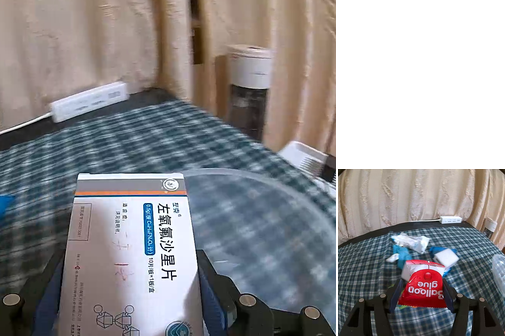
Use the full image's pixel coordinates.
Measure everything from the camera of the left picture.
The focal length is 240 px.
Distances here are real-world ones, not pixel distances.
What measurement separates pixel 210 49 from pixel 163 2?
0.164 metres

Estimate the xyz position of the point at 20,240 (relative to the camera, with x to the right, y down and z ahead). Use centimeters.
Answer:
(-16.0, 7.8, 21.2)

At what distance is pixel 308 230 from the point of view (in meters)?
0.186

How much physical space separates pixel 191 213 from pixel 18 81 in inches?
18.49

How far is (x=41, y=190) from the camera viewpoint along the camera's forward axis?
28.4 centimetres

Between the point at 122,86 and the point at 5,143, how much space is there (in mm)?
301

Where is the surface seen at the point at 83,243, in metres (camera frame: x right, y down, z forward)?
(-0.039, 0.036, 0.103)

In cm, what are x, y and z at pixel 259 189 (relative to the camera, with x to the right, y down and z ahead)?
(9.8, 2.1, 23.7)

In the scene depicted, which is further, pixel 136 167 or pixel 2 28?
pixel 2 28

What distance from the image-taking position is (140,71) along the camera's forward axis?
1.828 feet

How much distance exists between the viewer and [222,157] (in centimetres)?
32.0

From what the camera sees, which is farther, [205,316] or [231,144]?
[231,144]

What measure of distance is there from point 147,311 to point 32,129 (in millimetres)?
504

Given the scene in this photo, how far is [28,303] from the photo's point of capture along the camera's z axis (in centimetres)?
6.2

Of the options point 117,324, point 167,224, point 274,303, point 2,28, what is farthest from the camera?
point 2,28

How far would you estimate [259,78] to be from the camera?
52.2 cm

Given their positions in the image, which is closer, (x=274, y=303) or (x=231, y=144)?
(x=274, y=303)

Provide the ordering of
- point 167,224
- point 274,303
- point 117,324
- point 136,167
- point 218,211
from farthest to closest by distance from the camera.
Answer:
point 136,167 → point 218,211 → point 274,303 → point 167,224 → point 117,324

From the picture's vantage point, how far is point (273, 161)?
304 millimetres

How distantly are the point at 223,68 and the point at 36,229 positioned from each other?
0.570 m

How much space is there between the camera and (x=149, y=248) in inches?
4.13

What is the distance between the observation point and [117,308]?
3.33 inches

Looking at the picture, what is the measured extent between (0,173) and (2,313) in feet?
1.200
